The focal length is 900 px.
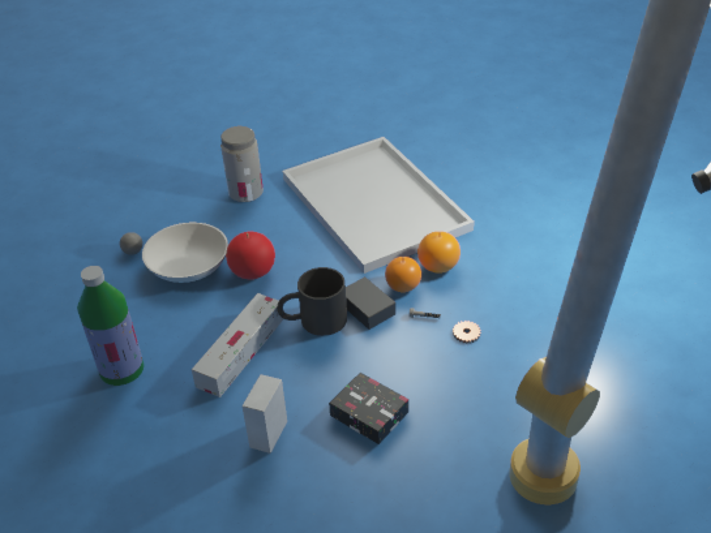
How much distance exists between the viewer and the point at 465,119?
6.200 feet

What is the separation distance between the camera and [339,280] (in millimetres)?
1429

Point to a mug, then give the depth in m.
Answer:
(318, 310), 1.394 m

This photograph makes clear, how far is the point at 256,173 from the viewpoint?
5.472 ft

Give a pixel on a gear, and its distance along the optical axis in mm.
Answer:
[468, 327], 1422 mm

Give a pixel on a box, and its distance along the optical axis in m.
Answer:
[236,345], 1.363 m

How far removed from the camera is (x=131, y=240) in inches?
61.82

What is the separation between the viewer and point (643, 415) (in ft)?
4.225

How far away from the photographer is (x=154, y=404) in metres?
1.336

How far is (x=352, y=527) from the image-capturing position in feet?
3.828

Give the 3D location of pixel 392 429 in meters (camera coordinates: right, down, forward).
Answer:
(0.052, 0.232, 1.281)

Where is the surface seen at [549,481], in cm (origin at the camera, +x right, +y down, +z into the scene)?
(25.3, 28.0, 116.7)

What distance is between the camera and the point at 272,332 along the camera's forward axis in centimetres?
143.6

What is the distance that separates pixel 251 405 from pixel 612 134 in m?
0.592

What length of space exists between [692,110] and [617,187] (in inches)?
42.96
